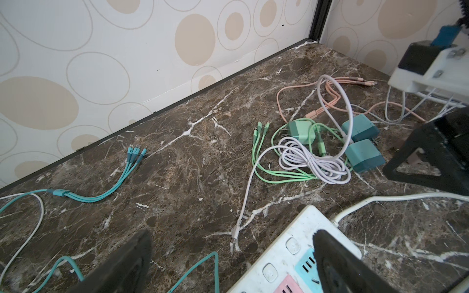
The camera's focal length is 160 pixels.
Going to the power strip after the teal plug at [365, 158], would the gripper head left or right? Left.
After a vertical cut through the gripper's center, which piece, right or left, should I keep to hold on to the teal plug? Right.
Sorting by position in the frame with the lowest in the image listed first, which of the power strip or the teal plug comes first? The power strip.
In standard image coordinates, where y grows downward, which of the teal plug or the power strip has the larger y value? The power strip.
